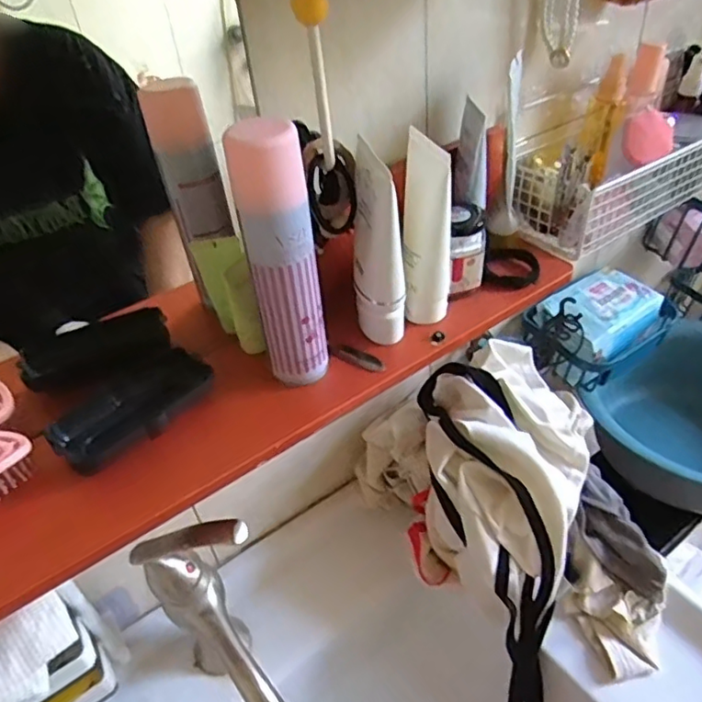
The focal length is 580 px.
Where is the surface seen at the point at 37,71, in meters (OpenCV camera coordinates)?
(-0.396, -0.353, 0.730)

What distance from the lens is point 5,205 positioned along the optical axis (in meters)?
0.763

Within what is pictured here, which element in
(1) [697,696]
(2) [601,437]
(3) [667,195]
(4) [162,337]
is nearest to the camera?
(4) [162,337]

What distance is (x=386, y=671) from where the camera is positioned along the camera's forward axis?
61.2 cm

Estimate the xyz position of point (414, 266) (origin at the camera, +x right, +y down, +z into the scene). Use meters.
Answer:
(0.049, -0.065, 0.446)

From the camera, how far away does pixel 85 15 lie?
1.791m

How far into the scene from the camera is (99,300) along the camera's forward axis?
0.890 m

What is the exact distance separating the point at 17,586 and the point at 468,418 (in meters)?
0.385

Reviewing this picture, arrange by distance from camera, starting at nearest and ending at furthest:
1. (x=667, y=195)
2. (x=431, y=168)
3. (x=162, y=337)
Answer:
(x=431, y=168) < (x=162, y=337) < (x=667, y=195)

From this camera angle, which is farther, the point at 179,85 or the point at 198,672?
the point at 198,672

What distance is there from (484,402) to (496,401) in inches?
0.46

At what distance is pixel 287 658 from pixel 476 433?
32.0cm

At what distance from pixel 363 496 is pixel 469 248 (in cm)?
32.0

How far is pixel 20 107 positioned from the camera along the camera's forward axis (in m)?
0.737

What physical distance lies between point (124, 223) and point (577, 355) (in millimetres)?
701

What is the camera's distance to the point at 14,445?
1.238 feet

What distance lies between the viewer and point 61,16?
1760mm

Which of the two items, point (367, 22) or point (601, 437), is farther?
point (601, 437)

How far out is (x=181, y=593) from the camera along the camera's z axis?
0.473 m

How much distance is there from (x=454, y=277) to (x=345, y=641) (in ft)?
1.347

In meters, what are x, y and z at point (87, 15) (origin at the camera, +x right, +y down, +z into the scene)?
(-0.816, -1.040, 1.794)

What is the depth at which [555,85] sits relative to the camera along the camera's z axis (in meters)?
0.546
